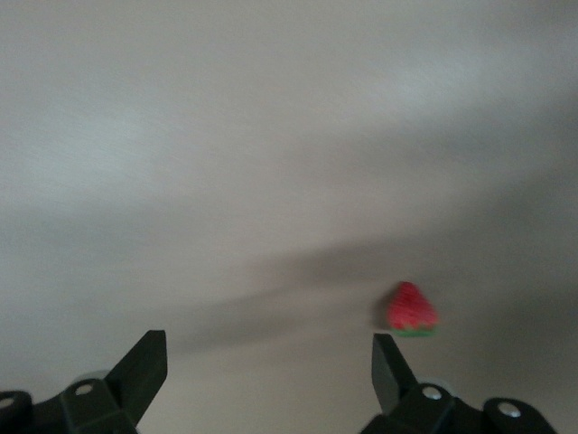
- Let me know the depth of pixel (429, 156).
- ~230 millimeters.
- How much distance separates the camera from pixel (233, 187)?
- ~233 millimeters.
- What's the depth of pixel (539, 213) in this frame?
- ~239 millimeters.
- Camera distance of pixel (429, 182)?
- ~234 millimeters.
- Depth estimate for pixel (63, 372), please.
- ~259 millimeters.
